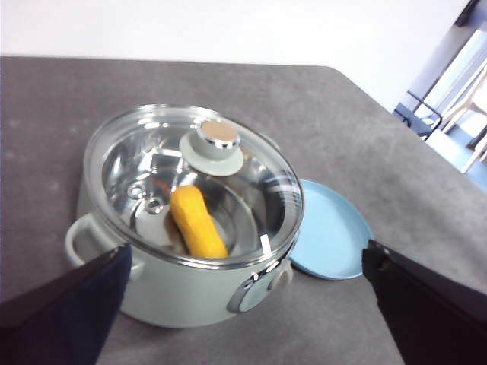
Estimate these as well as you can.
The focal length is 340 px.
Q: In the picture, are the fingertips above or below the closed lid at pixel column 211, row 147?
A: below
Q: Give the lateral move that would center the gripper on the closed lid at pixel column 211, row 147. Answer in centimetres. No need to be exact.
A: left 4
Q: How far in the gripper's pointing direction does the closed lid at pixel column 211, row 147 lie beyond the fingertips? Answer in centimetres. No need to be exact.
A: 21
